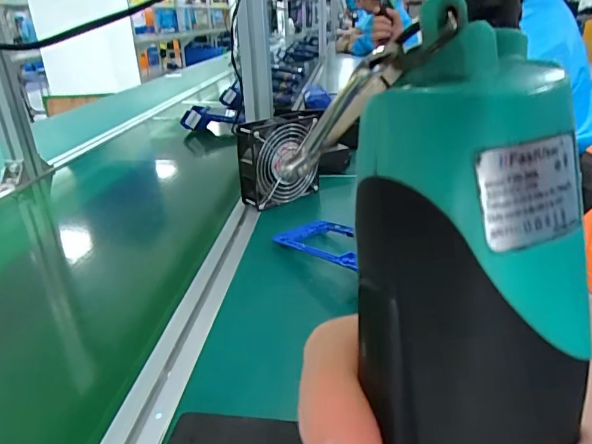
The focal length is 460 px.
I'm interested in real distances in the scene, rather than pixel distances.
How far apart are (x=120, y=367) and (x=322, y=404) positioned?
111.8 cm

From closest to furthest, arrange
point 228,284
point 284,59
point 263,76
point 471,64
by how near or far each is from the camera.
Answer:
1. point 471,64
2. point 228,284
3. point 263,76
4. point 284,59

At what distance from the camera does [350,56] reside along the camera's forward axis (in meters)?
2.17

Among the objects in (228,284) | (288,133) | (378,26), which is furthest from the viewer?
(378,26)

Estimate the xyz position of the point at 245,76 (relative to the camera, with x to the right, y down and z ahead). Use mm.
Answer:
(-84, -242, 764)

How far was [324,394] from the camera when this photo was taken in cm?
8.9

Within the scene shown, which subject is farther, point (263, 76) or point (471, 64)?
point (263, 76)

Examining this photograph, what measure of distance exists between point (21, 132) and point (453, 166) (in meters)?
0.85

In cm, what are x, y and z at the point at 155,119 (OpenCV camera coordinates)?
(-39.4, -28.9, 129.0)

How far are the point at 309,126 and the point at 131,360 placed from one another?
2.515 feet

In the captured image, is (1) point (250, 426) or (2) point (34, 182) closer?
(1) point (250, 426)

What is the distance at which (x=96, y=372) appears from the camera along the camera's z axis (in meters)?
1.06

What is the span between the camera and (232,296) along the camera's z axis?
50.0 cm

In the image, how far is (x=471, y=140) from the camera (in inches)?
2.89

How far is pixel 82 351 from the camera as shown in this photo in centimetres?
101.6

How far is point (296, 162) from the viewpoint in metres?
0.64

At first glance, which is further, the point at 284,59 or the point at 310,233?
the point at 284,59

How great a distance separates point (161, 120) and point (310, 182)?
2.572ft

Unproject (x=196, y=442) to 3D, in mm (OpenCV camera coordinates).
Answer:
(-64, 141, 294)

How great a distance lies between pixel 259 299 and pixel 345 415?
43.1 centimetres

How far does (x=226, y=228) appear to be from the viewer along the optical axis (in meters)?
0.63

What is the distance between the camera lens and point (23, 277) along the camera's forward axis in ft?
3.01

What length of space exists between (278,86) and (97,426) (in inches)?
42.17
